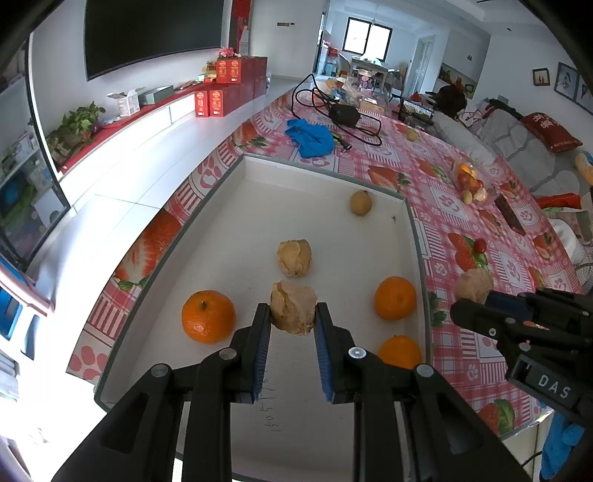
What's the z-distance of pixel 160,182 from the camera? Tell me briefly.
From the viewpoint of this photo, pixel 160,182 is 1.133 m away.

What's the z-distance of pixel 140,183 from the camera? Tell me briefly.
From the viewpoint of this photo, pixel 140,183 is 1.114 m away.

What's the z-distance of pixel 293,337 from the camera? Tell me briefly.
From the viewpoint of this photo, pixel 293,337 is 0.161 m away.

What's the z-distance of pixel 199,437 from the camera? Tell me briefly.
From the viewpoint of this photo, pixel 199,437 is 0.040 m away.

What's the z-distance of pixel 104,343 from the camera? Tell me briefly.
From the viewpoint of this photo, pixel 104,343 is 0.119 m away.

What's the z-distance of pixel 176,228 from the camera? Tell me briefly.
From the viewpoint of this photo, pixel 176,228 is 0.203 m away.

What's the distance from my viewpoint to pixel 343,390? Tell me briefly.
The camera is separated from pixel 343,390 by 0.065 m.

